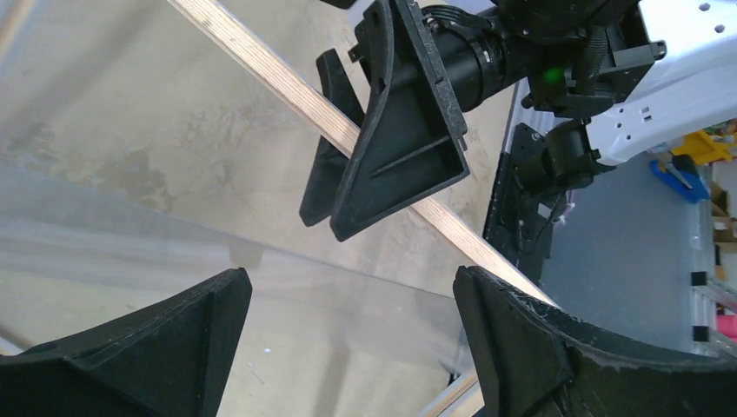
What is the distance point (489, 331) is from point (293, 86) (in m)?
0.182

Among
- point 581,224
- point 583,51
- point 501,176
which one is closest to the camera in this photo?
point 583,51

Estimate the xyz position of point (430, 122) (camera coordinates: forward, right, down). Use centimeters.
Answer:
(20.1, 3.1, -4.8)

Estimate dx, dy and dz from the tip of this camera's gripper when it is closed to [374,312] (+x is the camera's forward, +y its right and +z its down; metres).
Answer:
(0.305, 0.008, 0.097)

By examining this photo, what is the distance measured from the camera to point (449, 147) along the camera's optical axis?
20.4cm

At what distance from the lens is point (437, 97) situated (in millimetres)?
194

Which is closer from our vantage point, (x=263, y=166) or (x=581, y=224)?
(x=263, y=166)

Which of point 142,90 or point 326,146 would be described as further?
point 142,90

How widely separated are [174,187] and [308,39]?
26.8cm

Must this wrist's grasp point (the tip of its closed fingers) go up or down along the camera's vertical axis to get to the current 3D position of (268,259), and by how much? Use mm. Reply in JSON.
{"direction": "down", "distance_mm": 27}

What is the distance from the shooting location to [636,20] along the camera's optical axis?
0.256 meters

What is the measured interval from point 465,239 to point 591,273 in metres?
0.493

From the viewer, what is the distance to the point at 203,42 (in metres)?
0.442

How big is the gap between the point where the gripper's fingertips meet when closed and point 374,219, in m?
0.059

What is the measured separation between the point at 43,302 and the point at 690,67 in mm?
551

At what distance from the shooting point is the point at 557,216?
0.622 m

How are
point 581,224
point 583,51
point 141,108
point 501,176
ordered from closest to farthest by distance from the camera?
point 583,51
point 141,108
point 501,176
point 581,224

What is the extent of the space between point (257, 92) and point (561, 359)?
1.504 ft

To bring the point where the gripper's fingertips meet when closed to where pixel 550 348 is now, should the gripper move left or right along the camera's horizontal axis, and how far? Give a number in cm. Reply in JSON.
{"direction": "right", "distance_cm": 4.5}

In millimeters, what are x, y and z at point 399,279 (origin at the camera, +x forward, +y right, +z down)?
(479, 32, 86)

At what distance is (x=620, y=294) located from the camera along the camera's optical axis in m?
0.658

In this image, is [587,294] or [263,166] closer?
[263,166]

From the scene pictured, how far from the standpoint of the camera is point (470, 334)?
0.141 m

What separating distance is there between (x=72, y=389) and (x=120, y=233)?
35.7 cm

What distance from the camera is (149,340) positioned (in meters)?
0.082

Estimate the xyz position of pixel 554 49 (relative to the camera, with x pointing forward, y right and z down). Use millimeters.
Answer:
(254, 124, -112)

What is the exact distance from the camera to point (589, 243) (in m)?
0.654
